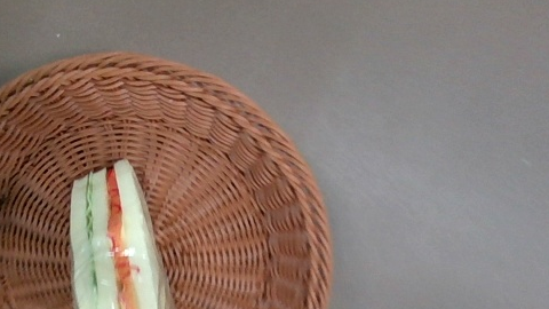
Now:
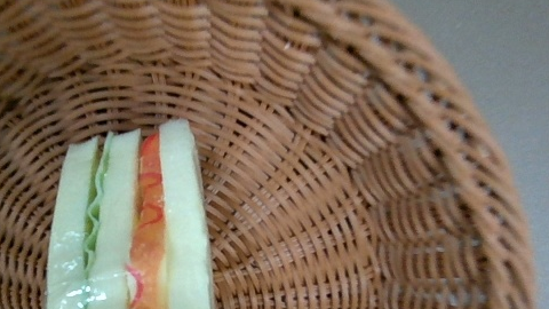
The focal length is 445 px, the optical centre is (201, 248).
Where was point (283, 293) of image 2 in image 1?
[205, 232]
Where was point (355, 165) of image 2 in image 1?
[227, 152]
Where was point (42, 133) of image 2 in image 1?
[49, 171]
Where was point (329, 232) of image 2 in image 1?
[224, 192]
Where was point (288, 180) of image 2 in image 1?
[193, 168]
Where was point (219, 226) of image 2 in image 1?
[160, 202]
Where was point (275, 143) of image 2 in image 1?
[181, 149]
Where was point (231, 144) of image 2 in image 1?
[157, 155]
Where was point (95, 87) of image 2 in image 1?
[73, 139]
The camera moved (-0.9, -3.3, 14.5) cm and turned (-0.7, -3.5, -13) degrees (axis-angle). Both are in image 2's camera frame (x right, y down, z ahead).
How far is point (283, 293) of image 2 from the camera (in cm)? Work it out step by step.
In image 1: (205, 232)
Lens distortion: small
With the camera's turn undone = (205, 232) rotated by (0.7, 3.5, 13) degrees = (236, 231)
Disparity in y = 231 - 293 = -62 px
Pixels from centre = 231 - 248 = -17 px
Depth = (focal length * move down - pixels from centre * move ahead) / disparity = (445 * (-3.3) - (-17) * 14.5) / (-62) = (-1468.5 - (-246.5)) / (-62) = -1222 / (-62) = 19.7 cm
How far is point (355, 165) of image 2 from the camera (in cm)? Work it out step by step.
In image 1: (227, 152)
Lens distortion: small
With the camera's turn undone = (227, 152) rotated by (0.7, 3.5, 13) degrees = (276, 157)
Disparity in x = 276 - 355 = -79 px
Pixels from centre = 276 - 201 = 75 px
Depth = (focal length * move right - pixels from centre * move ahead) / disparity = (445 * (-0.9) - 75 * 14.5) / (-79) = (-400.5 - 1087.5) / (-79) = -1488 / (-79) = 18.8 cm
